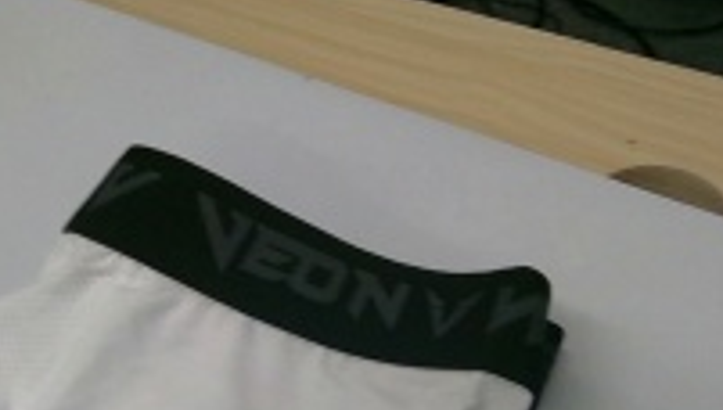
how far away is the spot at pixel (437, 80) from the spot at pixel (642, 318)
In millimeters, please.
Answer:
167 millimeters
how far away is the spot at pixel (246, 296) from the spot at pixel (275, 307)
In millimeters, please.
Answer:
9 millimeters
how far away is the spot at pixel (278, 347) from the spot at pixel (404, 368)
In millimeters, please.
Answer:
36 millimeters
how far away is the spot at pixel (404, 368) from the camera in this shot
In millimeters, please.
Answer:
210 millimeters
Tell me which of the spot at pixel (278, 347) and the spot at pixel (437, 80) sits nearer to the lens.
Answer:
the spot at pixel (278, 347)
